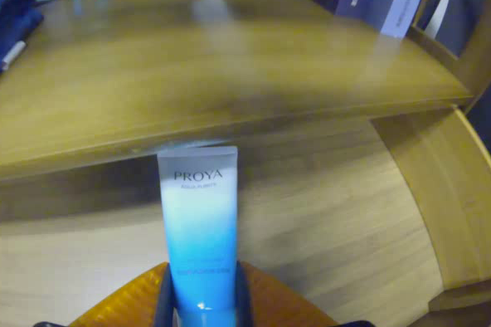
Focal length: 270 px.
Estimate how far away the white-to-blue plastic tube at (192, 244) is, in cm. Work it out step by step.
Physical size ≈ 3.5 cm
Edges: (167, 244), (235, 244)
Size in pixels = 235 − 167 = 68 px
Distance from the camera = focal length × physical size ÷ size in pixels = 270 × 3.5 ÷ 68 = 13.9 cm
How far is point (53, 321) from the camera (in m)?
0.158
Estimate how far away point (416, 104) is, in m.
0.131
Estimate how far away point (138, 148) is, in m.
0.108
